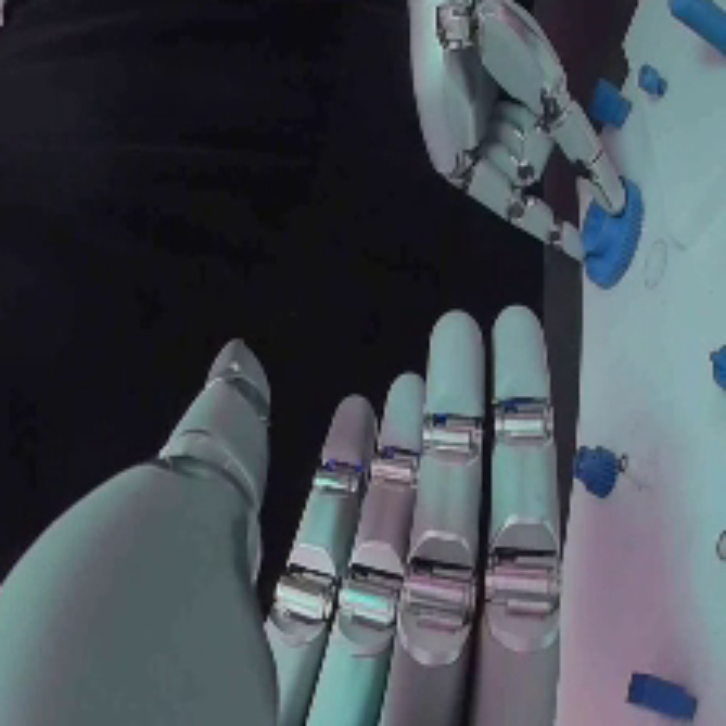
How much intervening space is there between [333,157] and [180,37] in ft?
2.075

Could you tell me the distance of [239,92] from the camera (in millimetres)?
1002

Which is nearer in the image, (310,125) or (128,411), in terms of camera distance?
(128,411)

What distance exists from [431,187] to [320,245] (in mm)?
254

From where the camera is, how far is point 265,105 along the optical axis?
0.982 meters

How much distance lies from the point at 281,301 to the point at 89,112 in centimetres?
75.4

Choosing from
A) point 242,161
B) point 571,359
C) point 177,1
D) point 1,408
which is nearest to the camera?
point 571,359

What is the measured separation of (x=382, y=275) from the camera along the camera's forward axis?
0.807 m

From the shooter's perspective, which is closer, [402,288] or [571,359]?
[571,359]

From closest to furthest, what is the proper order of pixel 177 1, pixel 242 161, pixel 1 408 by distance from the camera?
pixel 1 408 < pixel 242 161 < pixel 177 1

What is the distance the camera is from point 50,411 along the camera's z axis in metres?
0.652

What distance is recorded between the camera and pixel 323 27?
1.130 metres

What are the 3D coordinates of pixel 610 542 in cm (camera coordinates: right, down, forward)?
(14.7, 7.1, 23.5)

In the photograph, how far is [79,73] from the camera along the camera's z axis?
1070 mm

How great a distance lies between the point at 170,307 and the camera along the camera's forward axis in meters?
0.754

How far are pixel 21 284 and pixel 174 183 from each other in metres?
0.377

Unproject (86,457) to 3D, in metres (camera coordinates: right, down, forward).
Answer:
(-0.456, 0.114, 0.629)

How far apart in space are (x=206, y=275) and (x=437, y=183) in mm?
475

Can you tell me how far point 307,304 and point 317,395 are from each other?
0.140 m

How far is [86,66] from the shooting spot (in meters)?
1.082

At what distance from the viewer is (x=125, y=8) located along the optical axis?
4.011 ft

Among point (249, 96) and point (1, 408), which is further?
point (249, 96)

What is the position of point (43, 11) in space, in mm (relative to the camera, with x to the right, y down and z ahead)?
(-1098, -1209, 1284)
